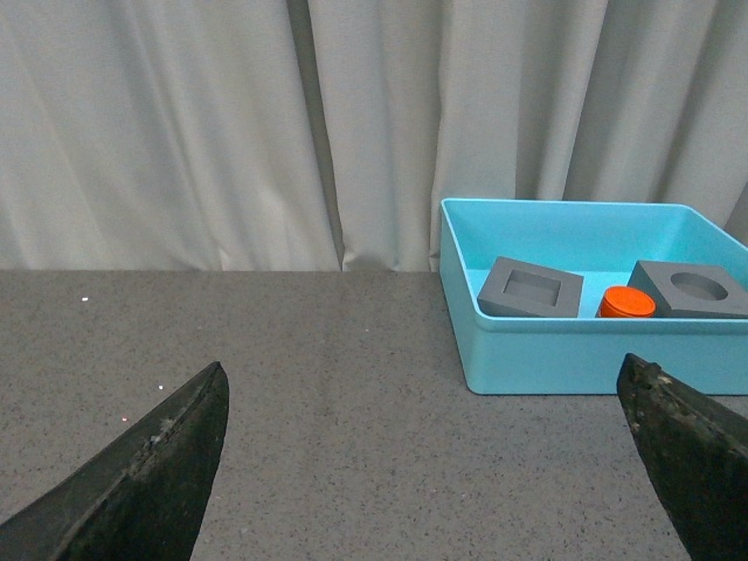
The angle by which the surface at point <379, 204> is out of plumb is 0 deg.
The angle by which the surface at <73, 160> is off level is 87 deg.
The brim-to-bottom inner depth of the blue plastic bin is 4.0 in.
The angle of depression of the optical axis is 33 deg.
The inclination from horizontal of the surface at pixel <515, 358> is 82 deg.
